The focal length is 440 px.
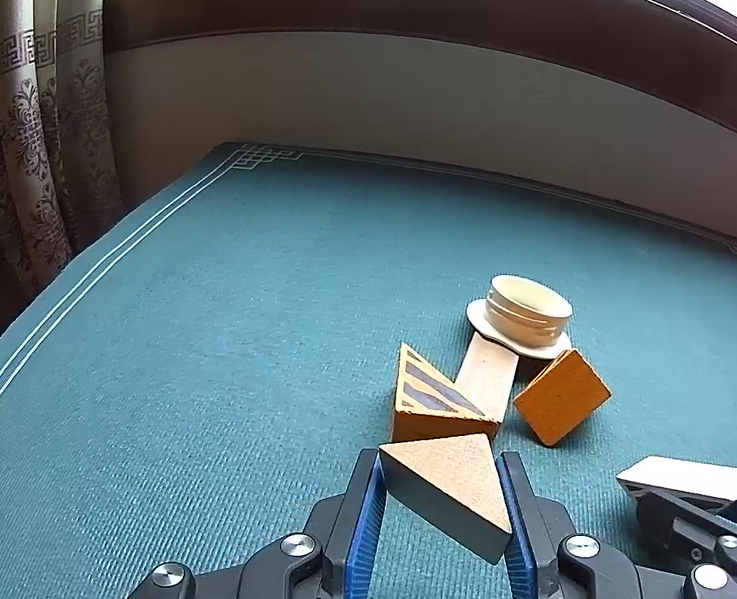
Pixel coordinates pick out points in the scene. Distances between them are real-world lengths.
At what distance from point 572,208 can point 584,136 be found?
9.8 centimetres

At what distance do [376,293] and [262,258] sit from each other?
0.091 metres

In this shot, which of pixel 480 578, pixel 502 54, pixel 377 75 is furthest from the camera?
pixel 377 75

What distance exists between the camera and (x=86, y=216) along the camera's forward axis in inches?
22.48

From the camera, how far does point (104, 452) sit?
173 mm

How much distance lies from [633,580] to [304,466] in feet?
0.475

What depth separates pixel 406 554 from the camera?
0.144 meters

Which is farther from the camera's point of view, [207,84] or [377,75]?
[207,84]

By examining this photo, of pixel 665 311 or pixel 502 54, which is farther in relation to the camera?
pixel 502 54

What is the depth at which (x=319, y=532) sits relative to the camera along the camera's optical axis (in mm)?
80

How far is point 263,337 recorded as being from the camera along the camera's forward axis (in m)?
0.242

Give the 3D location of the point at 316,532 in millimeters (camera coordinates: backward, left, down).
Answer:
(-80, 12, 47)

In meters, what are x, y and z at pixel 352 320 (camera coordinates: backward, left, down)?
(-0.257, 0.009, 0.012)

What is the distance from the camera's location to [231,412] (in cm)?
19.8

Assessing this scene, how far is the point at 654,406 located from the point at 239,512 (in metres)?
0.225

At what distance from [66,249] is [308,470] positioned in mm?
605

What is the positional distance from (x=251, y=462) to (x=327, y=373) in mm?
63

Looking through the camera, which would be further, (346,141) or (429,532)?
(346,141)

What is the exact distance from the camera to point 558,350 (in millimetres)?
226

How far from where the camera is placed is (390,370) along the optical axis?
0.740ft

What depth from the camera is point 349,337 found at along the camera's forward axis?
0.805 feet

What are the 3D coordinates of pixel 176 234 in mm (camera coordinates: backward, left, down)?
(-338, 162, -56)

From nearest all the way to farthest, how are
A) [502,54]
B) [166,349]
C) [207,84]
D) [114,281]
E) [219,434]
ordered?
[219,434]
[166,349]
[114,281]
[502,54]
[207,84]
